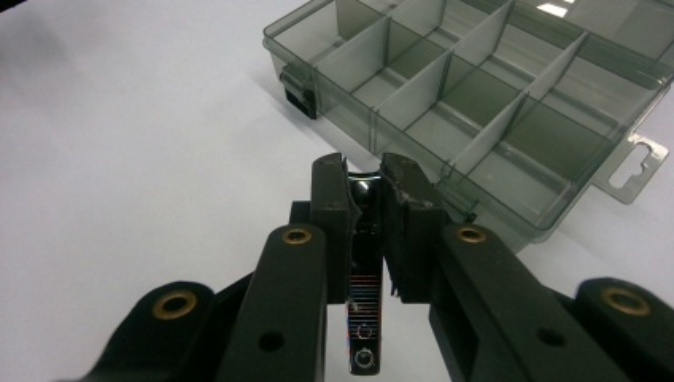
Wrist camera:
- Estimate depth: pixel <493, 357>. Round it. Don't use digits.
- Five centimetres.
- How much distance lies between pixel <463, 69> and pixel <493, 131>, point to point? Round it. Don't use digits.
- Four centimetres.
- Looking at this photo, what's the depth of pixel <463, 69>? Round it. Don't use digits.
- Twenty centimetres.
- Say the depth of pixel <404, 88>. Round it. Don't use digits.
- Eighteen centimetres.
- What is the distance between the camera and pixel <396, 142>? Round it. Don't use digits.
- Eighteen centimetres.
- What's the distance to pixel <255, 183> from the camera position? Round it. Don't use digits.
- Twenty-one centimetres.
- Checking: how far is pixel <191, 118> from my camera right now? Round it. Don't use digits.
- Twenty-four centimetres.
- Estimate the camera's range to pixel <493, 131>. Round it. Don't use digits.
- Eighteen centimetres.
